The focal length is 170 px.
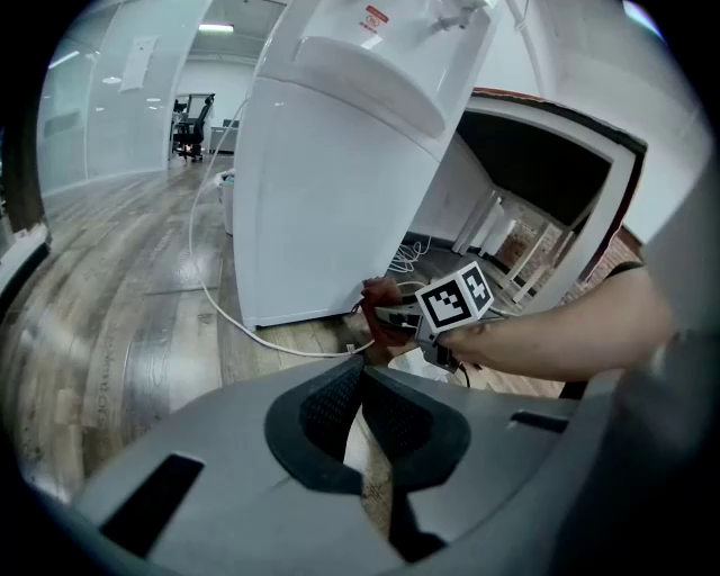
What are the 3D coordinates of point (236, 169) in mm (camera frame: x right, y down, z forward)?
(-131, -124, 139)

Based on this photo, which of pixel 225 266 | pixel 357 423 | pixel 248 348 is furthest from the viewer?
pixel 225 266

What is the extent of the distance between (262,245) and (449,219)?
131.6cm

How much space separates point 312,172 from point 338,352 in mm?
323

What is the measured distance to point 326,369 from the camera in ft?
0.280

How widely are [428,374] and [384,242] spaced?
300 mm

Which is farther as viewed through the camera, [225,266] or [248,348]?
[225,266]

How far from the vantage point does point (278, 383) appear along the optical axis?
0.068 meters

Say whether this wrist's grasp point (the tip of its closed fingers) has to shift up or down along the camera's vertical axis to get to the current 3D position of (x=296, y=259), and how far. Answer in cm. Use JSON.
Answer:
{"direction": "up", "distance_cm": 9.1}

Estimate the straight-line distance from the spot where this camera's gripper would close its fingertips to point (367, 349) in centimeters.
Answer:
27.9

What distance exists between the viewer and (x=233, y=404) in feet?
0.159

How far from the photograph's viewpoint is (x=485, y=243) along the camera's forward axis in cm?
172.8

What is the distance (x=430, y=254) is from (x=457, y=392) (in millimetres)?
1153

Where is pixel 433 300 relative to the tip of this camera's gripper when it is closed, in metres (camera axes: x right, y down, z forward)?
(0.091, -0.030, 0.104)

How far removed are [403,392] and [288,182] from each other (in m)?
0.226

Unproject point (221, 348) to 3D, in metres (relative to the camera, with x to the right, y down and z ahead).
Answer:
(-0.259, 0.122, 0.257)

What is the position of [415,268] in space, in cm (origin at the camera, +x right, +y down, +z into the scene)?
(28.8, -7.8, 83.4)

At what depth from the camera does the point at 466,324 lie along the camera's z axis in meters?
0.209

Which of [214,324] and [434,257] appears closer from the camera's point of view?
[214,324]

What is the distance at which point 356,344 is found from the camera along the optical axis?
0.372 m

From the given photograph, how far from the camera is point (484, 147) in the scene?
2.079 ft

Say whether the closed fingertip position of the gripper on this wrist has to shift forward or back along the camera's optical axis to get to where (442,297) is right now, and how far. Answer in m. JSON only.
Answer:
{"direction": "forward", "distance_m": 0.095}

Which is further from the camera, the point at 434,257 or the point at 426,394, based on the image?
the point at 434,257

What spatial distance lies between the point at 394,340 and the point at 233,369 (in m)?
0.308

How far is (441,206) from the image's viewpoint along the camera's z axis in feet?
3.345

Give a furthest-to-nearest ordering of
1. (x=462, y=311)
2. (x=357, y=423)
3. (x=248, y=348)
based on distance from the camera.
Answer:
(x=248, y=348) > (x=357, y=423) > (x=462, y=311)

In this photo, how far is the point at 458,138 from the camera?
0.682m
